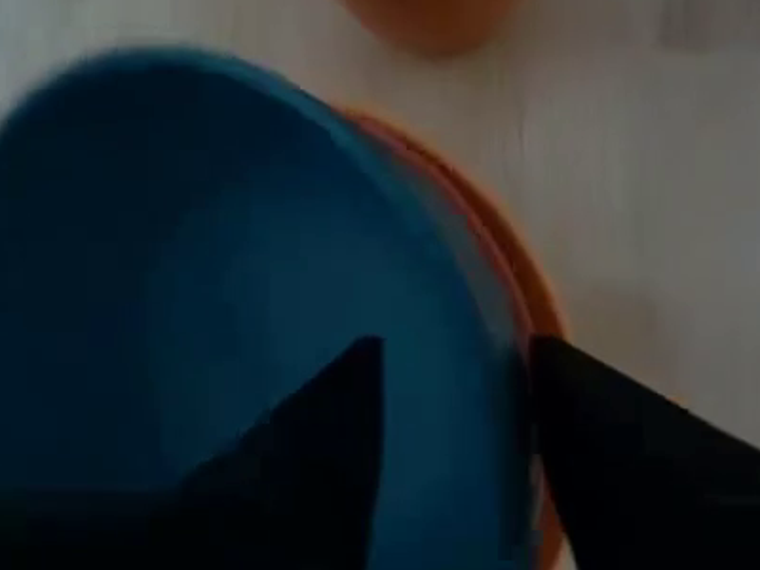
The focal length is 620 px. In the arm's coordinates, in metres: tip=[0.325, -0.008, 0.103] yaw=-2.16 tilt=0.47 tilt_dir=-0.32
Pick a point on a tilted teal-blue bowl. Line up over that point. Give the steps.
Tilted teal-blue bowl: at (185, 289)
Going straight down, the gripper lands at: (458, 353)
Error right in the picture: about -0.072 m
Error up in the picture: about 0.016 m
Picture right, in the arm's axes = (cos(yaw), sin(yaw)) = (cos(-2.16), sin(-2.16)) = (-0.556, -0.831)
Picture up, in the arm's axes = (-sin(yaw), cos(yaw)) = (0.831, -0.556)
Move = error right * picture right + error up * picture up = -0.072 * (-0.556, -0.831) + 0.016 * (0.831, -0.556) = (0.053, 0.051) m
Goal = tip + move = (0.325, -0.008) + (0.053, 0.051) = (0.378, 0.043) m
Length of the move = sqrt(0.053^2 + 0.051^2) = 0.074 m
Lined up to begin with (within 0.02 m)? 0.074 >= 0.02, so no
